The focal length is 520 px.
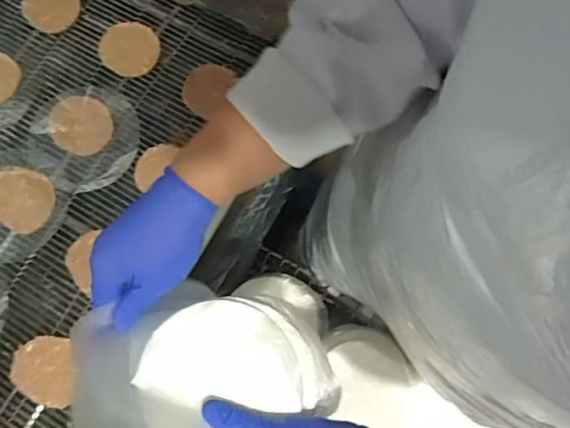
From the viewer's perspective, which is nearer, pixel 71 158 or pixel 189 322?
pixel 189 322

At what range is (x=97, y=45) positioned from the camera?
57.4 centimetres

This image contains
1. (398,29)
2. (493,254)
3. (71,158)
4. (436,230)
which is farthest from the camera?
(71,158)

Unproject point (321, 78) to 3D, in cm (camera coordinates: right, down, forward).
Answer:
(2.4, -9.4, 36.3)

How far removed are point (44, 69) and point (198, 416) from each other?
42.6 centimetres

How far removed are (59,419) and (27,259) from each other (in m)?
0.161

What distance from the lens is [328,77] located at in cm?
36.3

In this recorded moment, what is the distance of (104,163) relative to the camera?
54.1cm

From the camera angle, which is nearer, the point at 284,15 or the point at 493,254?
the point at 493,254

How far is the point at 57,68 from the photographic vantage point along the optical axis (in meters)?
0.564

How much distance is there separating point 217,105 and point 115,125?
0.116 meters

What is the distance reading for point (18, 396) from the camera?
19.03 inches

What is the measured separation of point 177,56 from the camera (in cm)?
58.4

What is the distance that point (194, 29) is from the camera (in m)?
0.600

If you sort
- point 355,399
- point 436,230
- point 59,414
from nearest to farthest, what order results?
1. point 436,230
2. point 59,414
3. point 355,399

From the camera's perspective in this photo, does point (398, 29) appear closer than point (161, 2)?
Yes

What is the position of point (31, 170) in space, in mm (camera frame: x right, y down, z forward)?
(-277, -47, 529)

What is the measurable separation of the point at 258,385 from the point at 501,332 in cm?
18.0

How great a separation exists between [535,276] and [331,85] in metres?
0.194

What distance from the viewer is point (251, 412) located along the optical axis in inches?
15.45

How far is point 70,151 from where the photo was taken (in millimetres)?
539

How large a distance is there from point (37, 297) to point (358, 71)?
1.253 ft

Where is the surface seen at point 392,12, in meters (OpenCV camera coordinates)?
(0.068, -0.131, 0.343)
